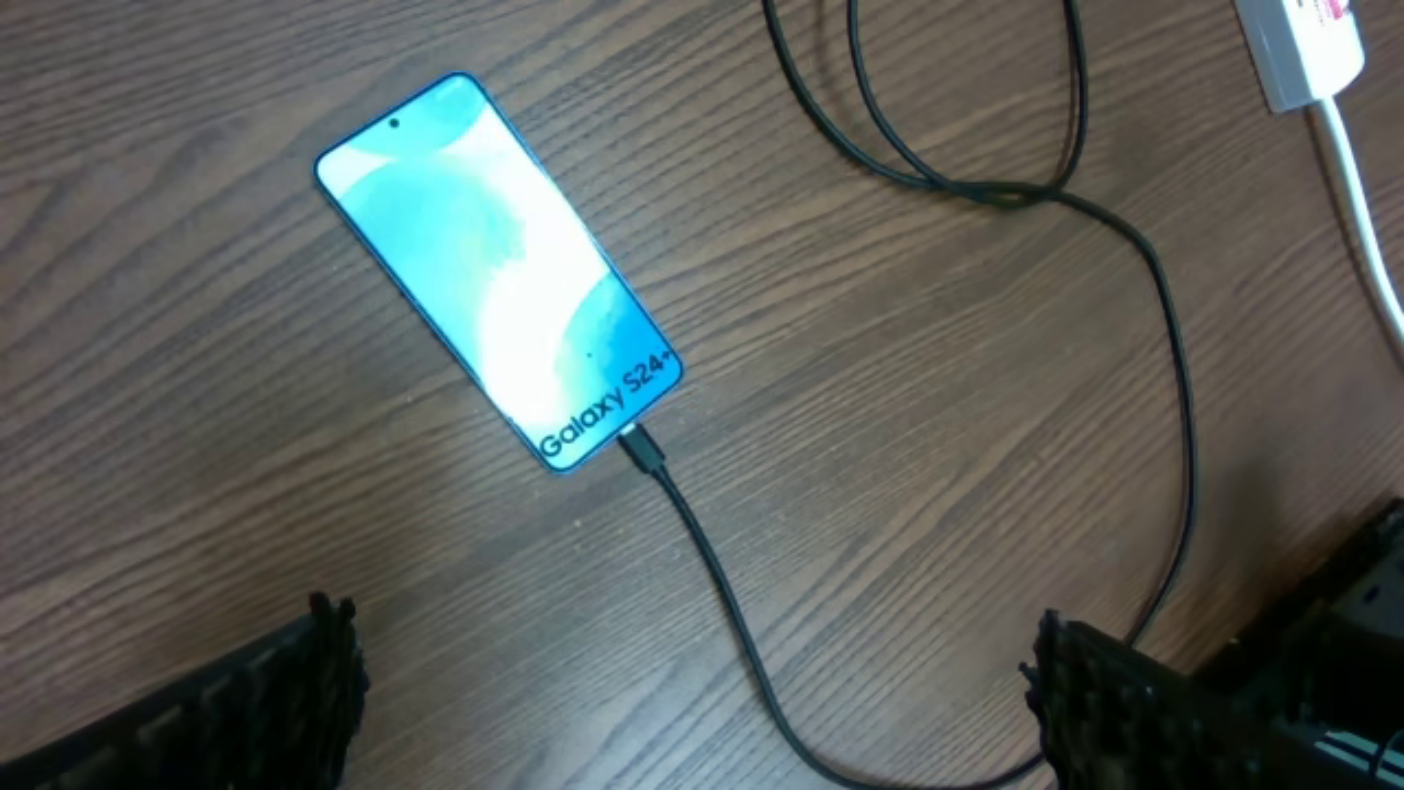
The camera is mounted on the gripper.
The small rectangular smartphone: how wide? 0.074 meters
